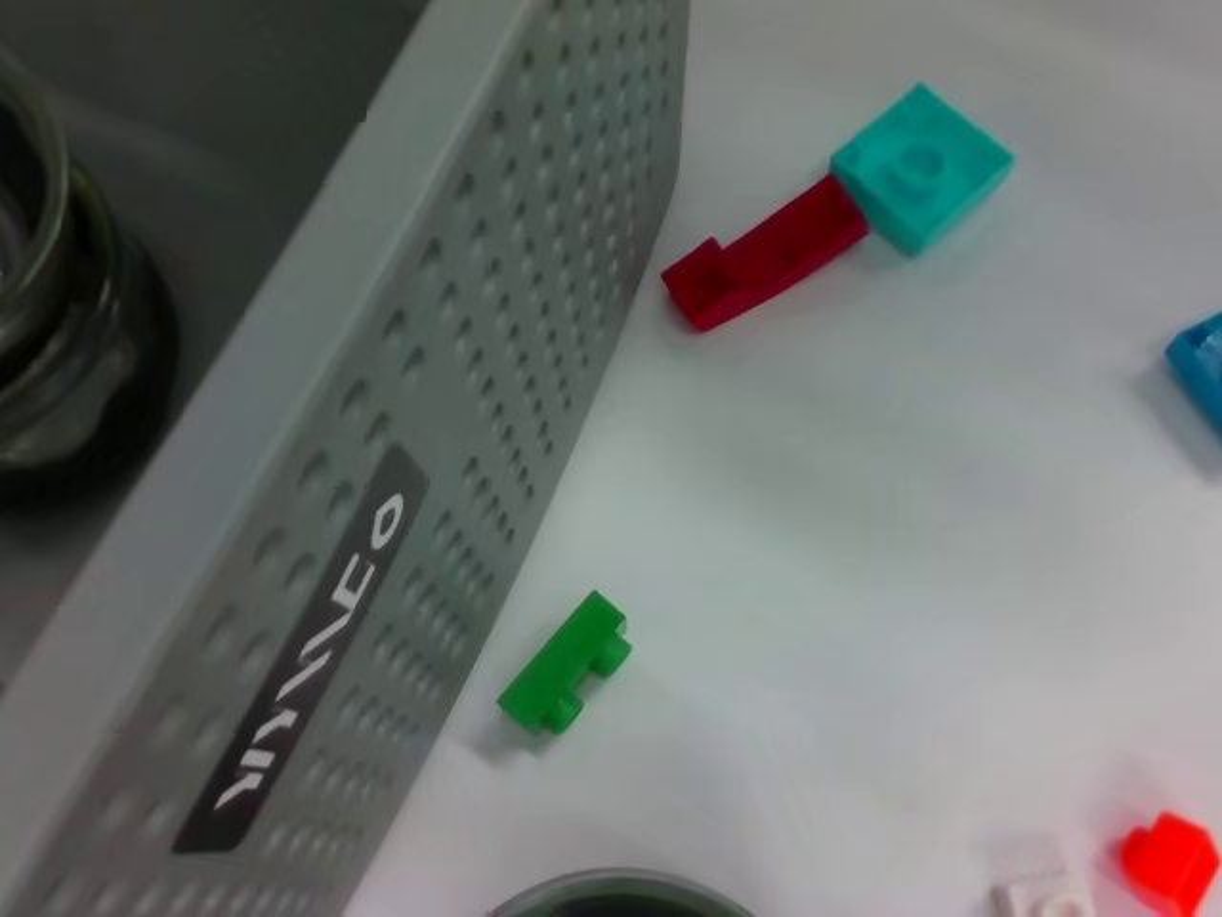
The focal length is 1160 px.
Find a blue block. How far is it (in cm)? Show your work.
Pixel: (923, 163)
Opposite edges: (866, 214), (971, 122)
Apparent span = √((971 − 866)² + (214 − 122)²) = 140 px
True span ≈ 3.4 cm
Distance from the camera = focal length × true span / apparent span = 1160 × 3.4 / 140 = 28.2 cm
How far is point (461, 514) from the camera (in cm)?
19.4
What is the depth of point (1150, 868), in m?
0.227
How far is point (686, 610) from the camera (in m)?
0.261
